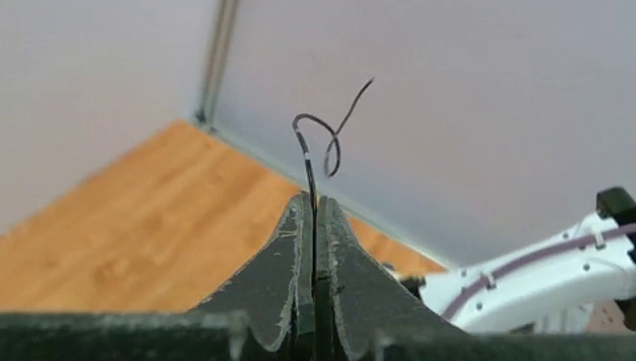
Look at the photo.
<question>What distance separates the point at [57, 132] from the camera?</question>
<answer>31.5 inches</answer>
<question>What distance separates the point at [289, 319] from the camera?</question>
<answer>3.0 inches</answer>
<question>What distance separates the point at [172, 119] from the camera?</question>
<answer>42.7 inches</answer>
